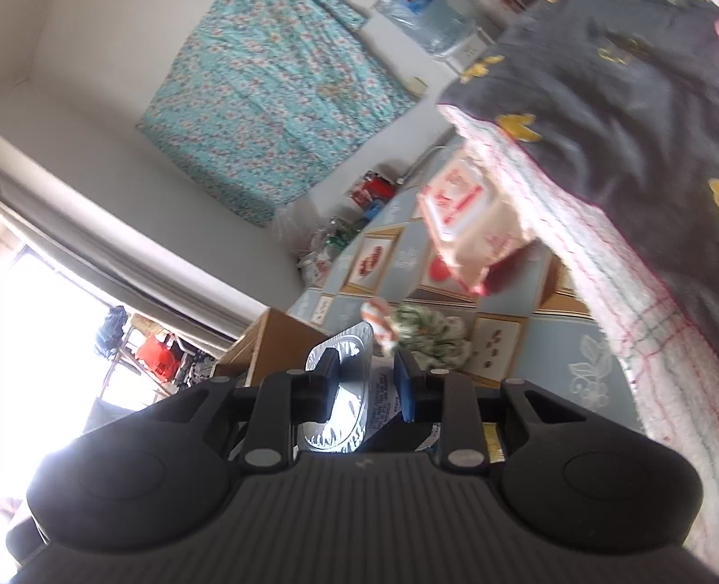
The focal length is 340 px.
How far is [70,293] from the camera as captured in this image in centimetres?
254.1

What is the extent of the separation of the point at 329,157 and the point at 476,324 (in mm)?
1756

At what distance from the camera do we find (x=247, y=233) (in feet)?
7.062

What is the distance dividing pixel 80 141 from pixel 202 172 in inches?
35.97

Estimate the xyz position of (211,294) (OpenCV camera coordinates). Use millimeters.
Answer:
(-857, 21, 1878)

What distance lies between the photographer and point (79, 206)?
1.426 meters

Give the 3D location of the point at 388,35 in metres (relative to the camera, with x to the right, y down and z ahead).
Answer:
(0.147, -1.310, 1.416)

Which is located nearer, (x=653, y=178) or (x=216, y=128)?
(x=653, y=178)

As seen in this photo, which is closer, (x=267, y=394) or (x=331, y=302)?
(x=267, y=394)

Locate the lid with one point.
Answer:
(345, 364)

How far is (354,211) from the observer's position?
211.5cm

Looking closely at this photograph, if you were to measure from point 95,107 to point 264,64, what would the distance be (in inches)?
51.47

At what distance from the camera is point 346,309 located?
2.019 ft

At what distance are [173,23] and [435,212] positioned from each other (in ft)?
6.737

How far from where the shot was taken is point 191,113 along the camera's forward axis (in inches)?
67.55

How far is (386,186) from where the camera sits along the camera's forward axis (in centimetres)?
193.3

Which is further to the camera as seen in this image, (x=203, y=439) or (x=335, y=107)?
(x=335, y=107)

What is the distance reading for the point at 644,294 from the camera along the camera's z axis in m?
0.159
